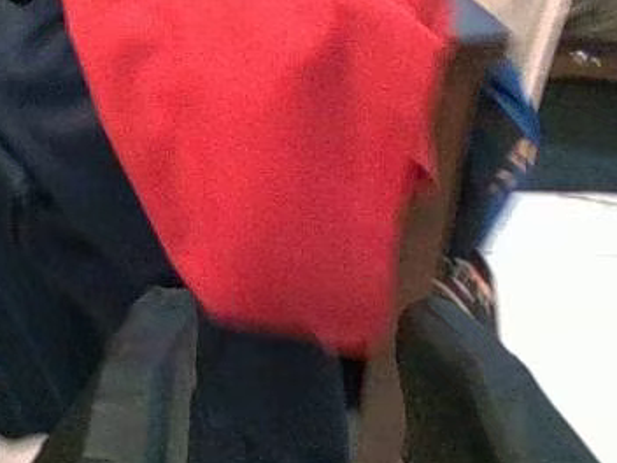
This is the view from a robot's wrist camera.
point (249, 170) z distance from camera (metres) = 0.306
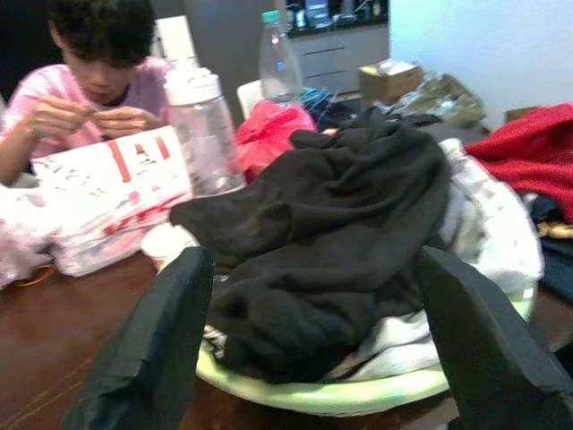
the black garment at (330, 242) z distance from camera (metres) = 0.284
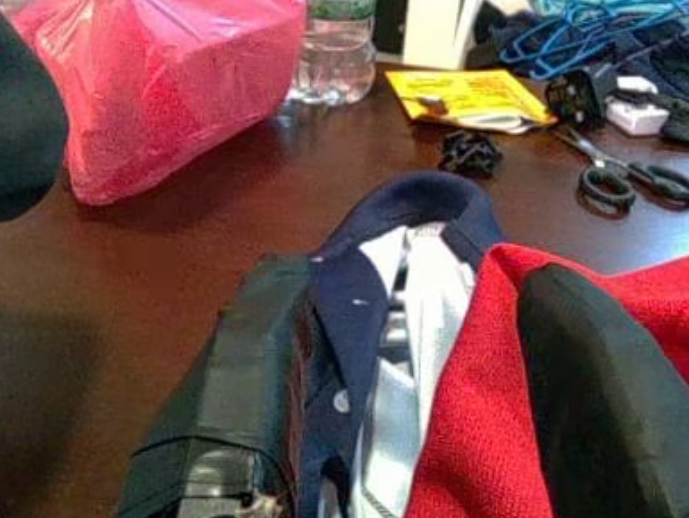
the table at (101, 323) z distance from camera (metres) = 0.329
